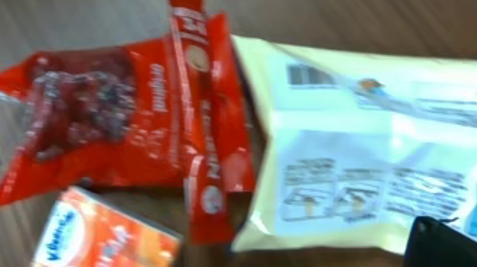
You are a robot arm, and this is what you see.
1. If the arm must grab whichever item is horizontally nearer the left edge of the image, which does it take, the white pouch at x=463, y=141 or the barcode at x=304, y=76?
The barcode.
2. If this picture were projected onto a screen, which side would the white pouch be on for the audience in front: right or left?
Right.
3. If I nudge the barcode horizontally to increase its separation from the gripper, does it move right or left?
Right.
